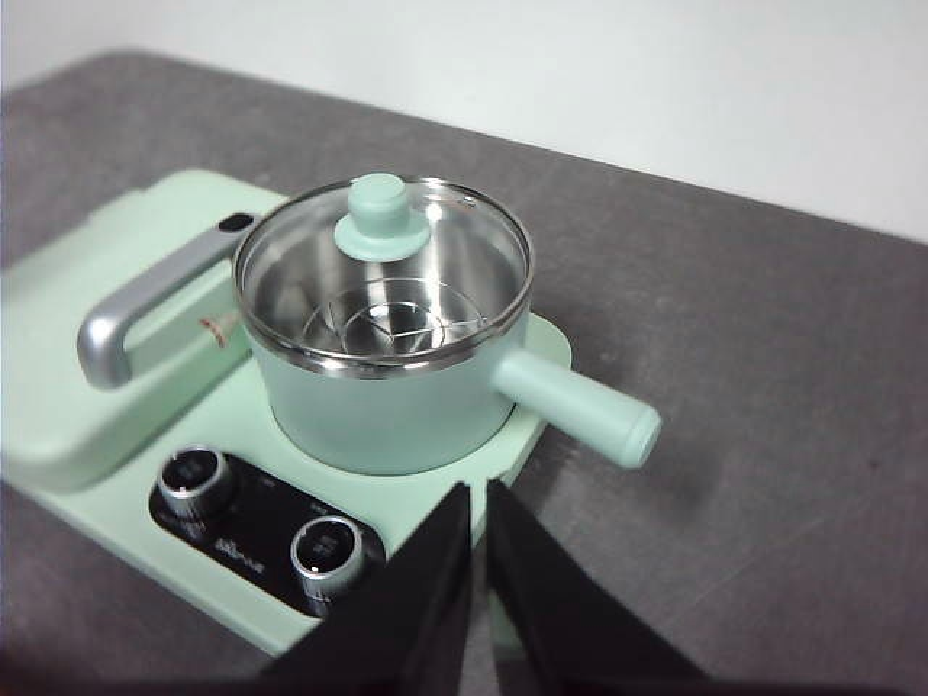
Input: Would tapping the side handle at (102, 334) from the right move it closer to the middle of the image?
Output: No.
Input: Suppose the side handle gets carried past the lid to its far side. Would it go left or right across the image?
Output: Right.
